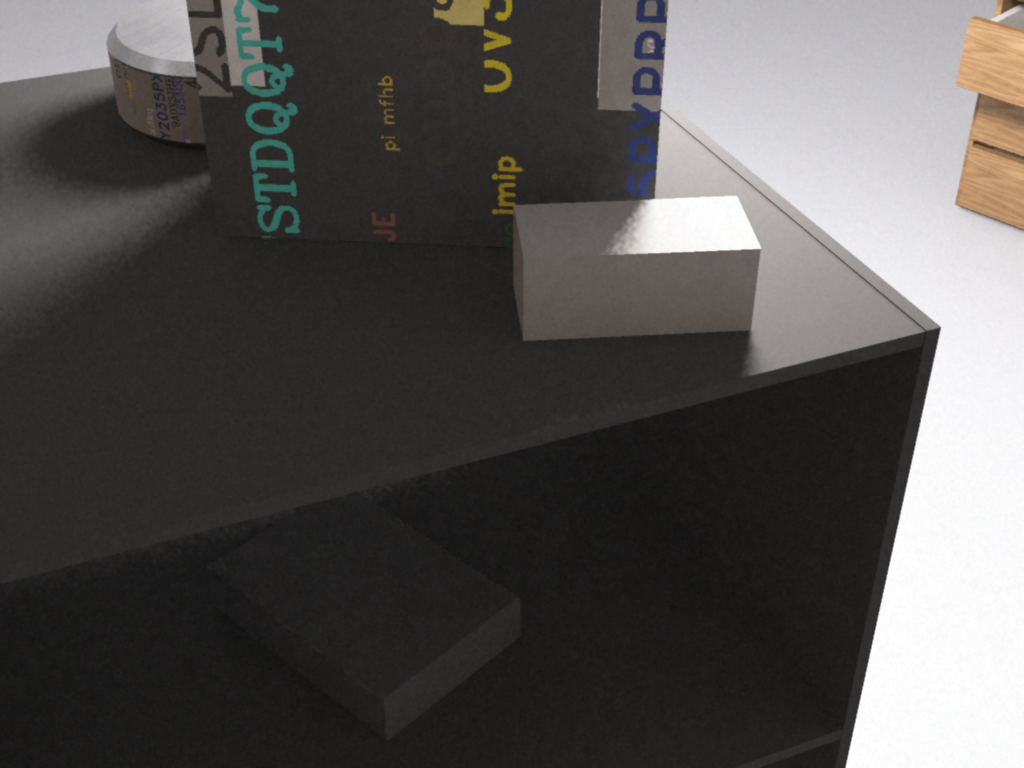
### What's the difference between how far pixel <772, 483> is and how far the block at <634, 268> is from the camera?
My estimate is 12.8 cm.

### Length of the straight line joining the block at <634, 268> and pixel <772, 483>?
Around 16.0 cm, point to point.

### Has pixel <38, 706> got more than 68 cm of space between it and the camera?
no

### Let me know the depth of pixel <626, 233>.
41.3 cm.

